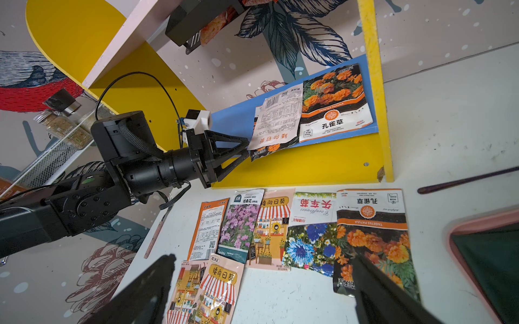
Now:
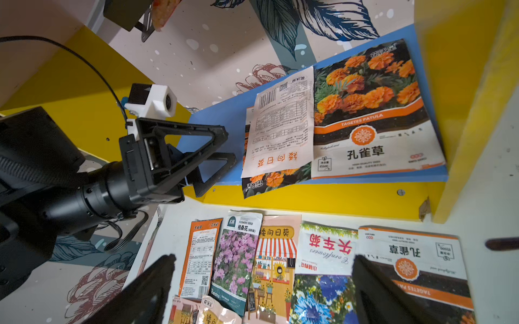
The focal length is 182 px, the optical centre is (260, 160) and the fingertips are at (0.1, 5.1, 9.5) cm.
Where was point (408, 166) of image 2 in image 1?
[355, 127]
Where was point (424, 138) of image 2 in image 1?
[364, 112]
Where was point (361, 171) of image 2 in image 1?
[329, 133]
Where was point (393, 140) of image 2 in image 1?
[348, 115]
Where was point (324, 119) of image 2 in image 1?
[308, 109]
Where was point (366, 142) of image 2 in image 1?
[333, 118]
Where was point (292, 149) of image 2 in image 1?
[284, 132]
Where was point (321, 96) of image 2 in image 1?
[307, 96]
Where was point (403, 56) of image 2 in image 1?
[357, 72]
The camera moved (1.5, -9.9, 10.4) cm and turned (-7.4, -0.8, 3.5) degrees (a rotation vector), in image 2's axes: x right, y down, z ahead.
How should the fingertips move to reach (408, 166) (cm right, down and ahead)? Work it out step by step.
Same point in image 1: (355, 127)
Lens distortion: small
With the camera's turn undone = (355, 127) rotated by (7.4, 0.8, -3.5) degrees = (359, 95)
Shift in y = 95 − 166 = -71 px
Pixels from centre = 95 − 160 = -65 px
Depth = (focal length × move down − pixels from centre × move ahead) ÷ shift = (182 × (-9.9) − (-65) × 10.4) ÷ (-71) = (-1801.8 − (-676)) ÷ (-71) = -1125.8 ÷ (-71) = 15.9 cm
Right of the camera = (x − centre x) × depth ÷ focal length = (408 − 260) × 15.9 ÷ 182 = 12.9 cm
Down from the camera = (y − centre y) × depth ÷ focal length = (166 − 160) × 15.9 ÷ 182 = 0.5 cm
From the fingertips = (right, down, depth) − fingertips = (12.9, 0.5, 15.9) − (0.1, 5.1, 9.5) = (12.8, -4.6, 6.4) cm
Would closing now pinch that exact spot? no
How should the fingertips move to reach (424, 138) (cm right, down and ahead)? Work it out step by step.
Same point in image 1: (364, 112)
Lens distortion: small
With the camera's turn undone = (364, 112) rotated by (7.4, 0.8, -3.5) degrees = (368, 78)
Shift in y = 78 − 138 = -60 px
Pixels from centre = 78 − 160 = -82 px
Depth = (focal length × move down − pixels from centre × move ahead) ÷ shift = (182 × (-9.9) − (-82) × 10.4) ÷ (-60) = (-1801.8 − (-852.8)) ÷ (-60) = -949 ÷ (-60) = 15.8 cm
Right of the camera ≈ 14.3 cm
Down from the camera ≈ -1.7 cm
From the fingertips = (right, down, depth) − fingertips = (14.3, -1.7, 15.8) − (0.1, 5.1, 9.5) = (14.2, -6.8, 6.3) cm
Would closing now pinch that exact spot? no
